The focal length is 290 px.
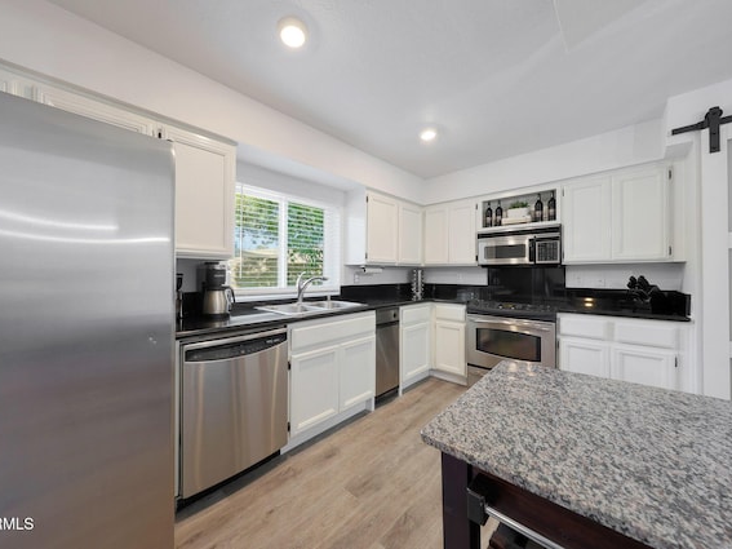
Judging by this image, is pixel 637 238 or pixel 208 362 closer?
pixel 208 362

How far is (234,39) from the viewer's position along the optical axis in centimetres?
154

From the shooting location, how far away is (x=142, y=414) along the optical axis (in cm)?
115

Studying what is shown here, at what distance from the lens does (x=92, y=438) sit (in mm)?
1025

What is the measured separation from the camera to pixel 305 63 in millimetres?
1734

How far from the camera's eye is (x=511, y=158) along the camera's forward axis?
10.6 feet

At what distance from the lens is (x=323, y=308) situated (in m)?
2.80

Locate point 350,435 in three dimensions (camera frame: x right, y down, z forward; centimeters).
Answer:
(-13, 129, 228)

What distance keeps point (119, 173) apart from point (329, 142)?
6.04 ft

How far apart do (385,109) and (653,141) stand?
2246 mm

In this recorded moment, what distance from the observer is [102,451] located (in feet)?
3.44

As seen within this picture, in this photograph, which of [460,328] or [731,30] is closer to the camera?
[731,30]

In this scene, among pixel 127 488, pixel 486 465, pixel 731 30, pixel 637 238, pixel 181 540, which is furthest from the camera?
pixel 637 238

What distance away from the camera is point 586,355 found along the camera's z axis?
2561mm

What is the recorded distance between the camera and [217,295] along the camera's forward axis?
6.58ft

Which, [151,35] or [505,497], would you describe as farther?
[151,35]

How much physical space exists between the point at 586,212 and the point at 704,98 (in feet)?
3.27

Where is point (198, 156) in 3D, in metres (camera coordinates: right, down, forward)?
(-1.07, -0.75, 1.79)

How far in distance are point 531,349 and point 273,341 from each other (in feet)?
7.79

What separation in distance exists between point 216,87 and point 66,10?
704 mm

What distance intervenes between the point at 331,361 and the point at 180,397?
1.09 m

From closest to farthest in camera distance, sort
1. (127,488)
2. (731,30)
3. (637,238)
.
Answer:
(127,488), (731,30), (637,238)

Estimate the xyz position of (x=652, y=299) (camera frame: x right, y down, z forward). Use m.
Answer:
(2.41, 0.21, 2.55)
